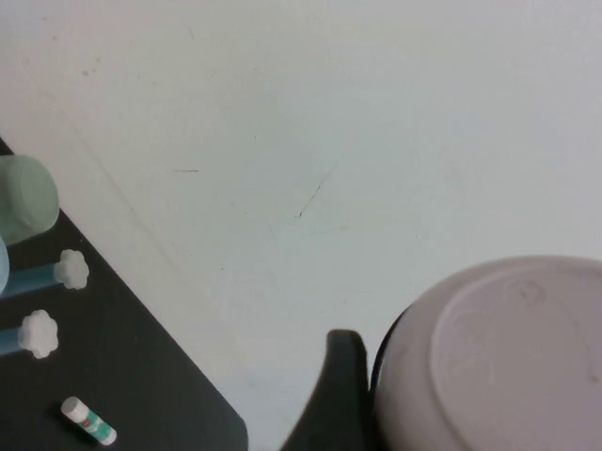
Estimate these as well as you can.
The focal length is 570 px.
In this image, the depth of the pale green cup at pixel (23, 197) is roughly 32.3 cm.
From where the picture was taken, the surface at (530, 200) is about 47.2 cm away.
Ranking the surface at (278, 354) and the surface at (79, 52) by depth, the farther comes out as the surface at (278, 354).
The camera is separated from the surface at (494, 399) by 8.6 cm.
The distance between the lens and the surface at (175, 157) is 47.5 cm.
